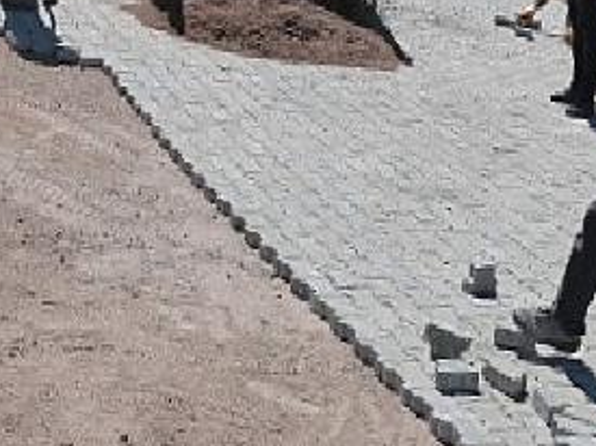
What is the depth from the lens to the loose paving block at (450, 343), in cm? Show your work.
Opposite edges: (424, 339), (471, 339)
True size across the line of sight ≈ 16.5 cm
Size in pixels = 471 - 424 = 47 px
Focal length ≈ 1560 px
Depth = focal length · true size / size in pixels = 1560 · 16.5 / 47 = 547.7 cm
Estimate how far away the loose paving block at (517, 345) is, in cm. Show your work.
Opposite edges: (493, 332), (536, 352)
True size across the line of sight ≈ 17.2 cm
Size in pixels = √((536 - 493)² + (352 - 332)²) = 47 px
Depth = focal length · true size / size in pixels = 1560 · 17.2 / 47 = 570.9 cm
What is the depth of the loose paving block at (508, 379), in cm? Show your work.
Opposite edges: (482, 366), (529, 394)
True size across the line of sight ≈ 18.1 cm
Size in pixels = √((529 - 482)² + (394 - 366)²) = 55 px
Depth = focal length · true size / size in pixels = 1560 · 18.1 / 55 = 513.4 cm
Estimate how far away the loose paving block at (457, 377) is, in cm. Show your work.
Opposite edges: (433, 377), (480, 377)
True size across the line of sight ≈ 15.6 cm
Size in pixels = 480 - 433 = 47 px
Depth = focal length · true size / size in pixels = 1560 · 15.6 / 47 = 517.8 cm
